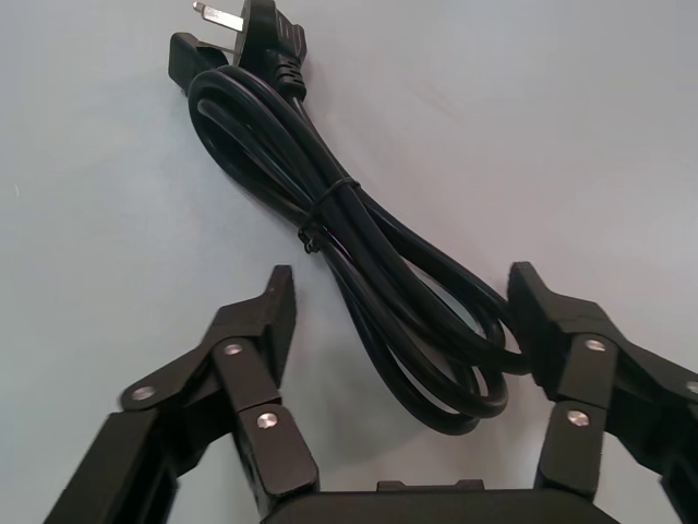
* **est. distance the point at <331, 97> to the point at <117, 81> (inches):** 5
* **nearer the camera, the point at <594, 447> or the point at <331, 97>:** point at <594, 447>
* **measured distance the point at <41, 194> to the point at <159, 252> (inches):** 3
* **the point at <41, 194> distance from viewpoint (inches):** 10
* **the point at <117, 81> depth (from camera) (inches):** 11
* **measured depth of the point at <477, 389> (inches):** 6
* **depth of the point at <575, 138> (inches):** 8
